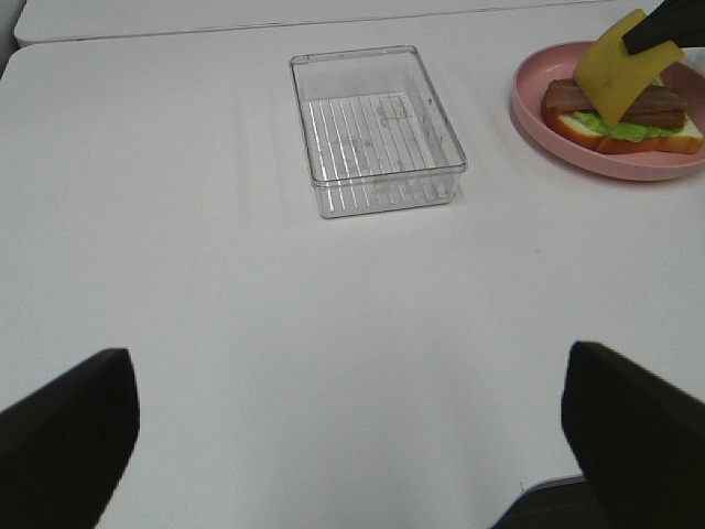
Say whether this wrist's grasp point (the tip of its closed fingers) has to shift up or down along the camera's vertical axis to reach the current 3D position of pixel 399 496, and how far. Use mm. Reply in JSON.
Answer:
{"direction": "down", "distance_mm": 123}

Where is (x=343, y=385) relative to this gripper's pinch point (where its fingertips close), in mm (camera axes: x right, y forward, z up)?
(-5, 256, -69)

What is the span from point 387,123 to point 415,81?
0.053m

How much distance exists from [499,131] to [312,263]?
0.252 m

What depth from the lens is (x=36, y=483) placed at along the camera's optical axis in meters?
0.084

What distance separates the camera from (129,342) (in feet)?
1.305

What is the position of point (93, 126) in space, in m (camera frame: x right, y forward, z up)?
(-0.262, 0.558, 0.116)

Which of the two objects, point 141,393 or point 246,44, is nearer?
point 141,393

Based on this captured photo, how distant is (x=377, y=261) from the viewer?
44.8 centimetres

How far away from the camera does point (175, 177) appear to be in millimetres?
510

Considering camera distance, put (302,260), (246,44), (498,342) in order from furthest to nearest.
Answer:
1. (246,44)
2. (302,260)
3. (498,342)

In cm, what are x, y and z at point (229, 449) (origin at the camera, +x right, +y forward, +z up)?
(-7.7, 34.8, -13.3)

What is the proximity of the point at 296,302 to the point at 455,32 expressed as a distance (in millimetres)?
440

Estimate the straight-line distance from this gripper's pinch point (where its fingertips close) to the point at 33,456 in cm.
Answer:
6.1

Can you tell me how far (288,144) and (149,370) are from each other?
258 mm

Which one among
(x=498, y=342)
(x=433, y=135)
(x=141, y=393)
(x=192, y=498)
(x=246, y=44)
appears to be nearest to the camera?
(x=192, y=498)

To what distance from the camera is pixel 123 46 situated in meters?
0.655

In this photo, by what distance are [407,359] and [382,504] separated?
9.8 centimetres

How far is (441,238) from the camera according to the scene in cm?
46.5

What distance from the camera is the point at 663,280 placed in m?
0.438

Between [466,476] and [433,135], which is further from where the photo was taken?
[433,135]

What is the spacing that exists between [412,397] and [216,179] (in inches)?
10.73

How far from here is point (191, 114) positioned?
0.573 m

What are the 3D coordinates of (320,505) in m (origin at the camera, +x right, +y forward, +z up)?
(-0.018, 0.327, -0.158)

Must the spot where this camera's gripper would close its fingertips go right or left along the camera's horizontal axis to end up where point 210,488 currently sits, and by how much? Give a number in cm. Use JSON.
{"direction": "left", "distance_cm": 8.5}

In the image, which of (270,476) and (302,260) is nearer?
(270,476)

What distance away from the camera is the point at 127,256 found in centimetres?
44.9
